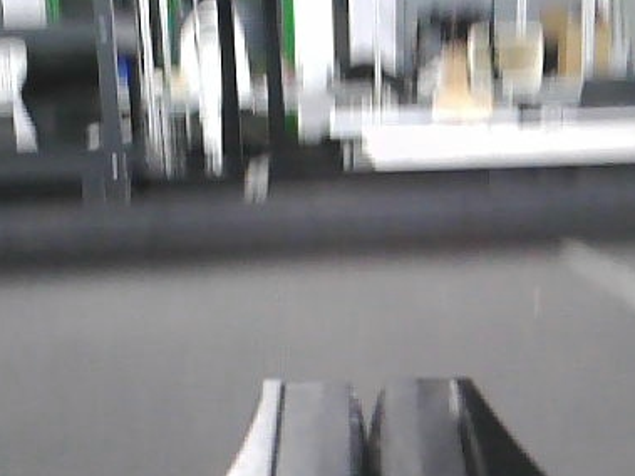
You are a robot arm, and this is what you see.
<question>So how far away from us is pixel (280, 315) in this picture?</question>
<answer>Estimated at 82.3 cm.</answer>
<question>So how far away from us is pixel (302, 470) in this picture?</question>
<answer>Estimated at 9.0 cm.</answer>
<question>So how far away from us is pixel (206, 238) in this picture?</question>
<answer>Estimated at 101.2 cm.</answer>
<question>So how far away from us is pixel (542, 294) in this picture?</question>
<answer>Estimated at 84.5 cm.</answer>
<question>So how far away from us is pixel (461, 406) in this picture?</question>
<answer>Estimated at 10.3 cm.</answer>
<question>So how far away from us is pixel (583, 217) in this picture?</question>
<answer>Estimated at 102.2 cm.</answer>
